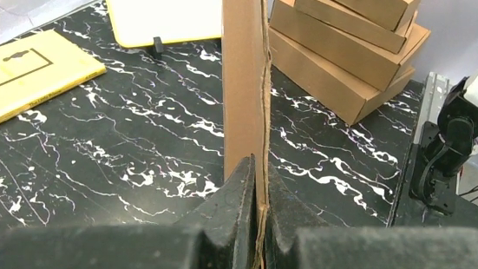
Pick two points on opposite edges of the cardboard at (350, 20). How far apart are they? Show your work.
Physical size ≈ 20.1 cm
Endpoints: (296, 8), (410, 34)
Size in pixels = √((410 − 296)² + (34 − 8)²) = 117 px
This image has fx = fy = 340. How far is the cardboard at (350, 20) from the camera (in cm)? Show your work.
Depth = focal length × physical size ÷ size in pixels = 340 × 20.1 ÷ 117 = 58.4 cm
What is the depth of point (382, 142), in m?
0.600
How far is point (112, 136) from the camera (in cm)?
49.5
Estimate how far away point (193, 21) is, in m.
0.665
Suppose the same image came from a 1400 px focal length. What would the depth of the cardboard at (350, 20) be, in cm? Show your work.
Depth = focal length × physical size ÷ size in pixels = 1400 × 20.1 ÷ 117 = 240.5 cm
